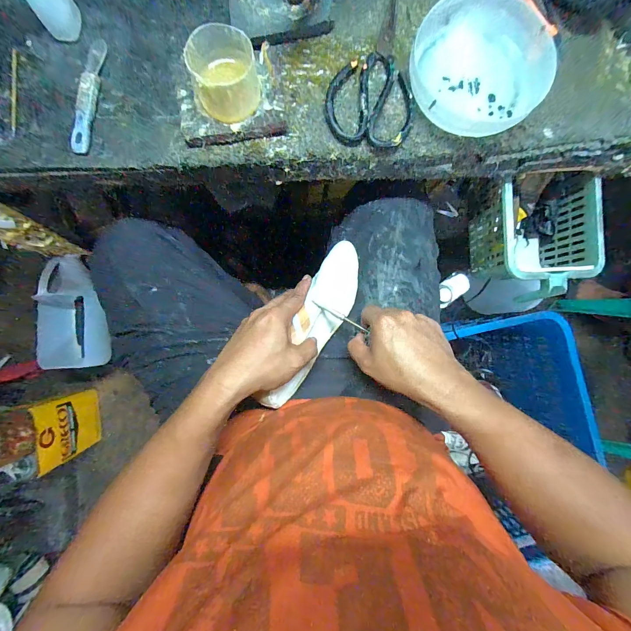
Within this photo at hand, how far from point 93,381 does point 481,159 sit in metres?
1.04

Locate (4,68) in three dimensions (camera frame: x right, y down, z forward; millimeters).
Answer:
(-348, -277, 336)

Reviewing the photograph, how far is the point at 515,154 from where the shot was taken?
1.250 feet

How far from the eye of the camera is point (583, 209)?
470mm

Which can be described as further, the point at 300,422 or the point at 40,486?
the point at 40,486

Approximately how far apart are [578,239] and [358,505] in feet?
1.71

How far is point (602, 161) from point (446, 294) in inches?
16.22

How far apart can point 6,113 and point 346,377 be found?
493 mm

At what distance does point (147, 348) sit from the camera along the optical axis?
0.39 m

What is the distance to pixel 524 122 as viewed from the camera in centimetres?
36.2

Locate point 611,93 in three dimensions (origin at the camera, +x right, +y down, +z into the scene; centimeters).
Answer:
(37.5, -28.2, 38.1)

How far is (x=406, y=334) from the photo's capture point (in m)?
0.32

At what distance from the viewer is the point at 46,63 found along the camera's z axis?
0.34 meters

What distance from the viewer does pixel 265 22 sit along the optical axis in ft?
1.11

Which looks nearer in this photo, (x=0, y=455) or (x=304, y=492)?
(x=304, y=492)

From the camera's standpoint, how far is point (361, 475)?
25.7 cm

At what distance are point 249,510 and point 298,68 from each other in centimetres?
46.0

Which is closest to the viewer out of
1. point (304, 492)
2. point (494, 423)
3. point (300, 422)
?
point (304, 492)

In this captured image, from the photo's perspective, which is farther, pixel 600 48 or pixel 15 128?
pixel 600 48

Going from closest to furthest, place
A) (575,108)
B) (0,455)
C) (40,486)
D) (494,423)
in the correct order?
1. (494,423)
2. (575,108)
3. (0,455)
4. (40,486)

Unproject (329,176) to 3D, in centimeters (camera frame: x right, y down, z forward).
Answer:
(1.8, -17.9, 38.6)

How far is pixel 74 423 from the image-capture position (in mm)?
780

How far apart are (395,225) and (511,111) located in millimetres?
178
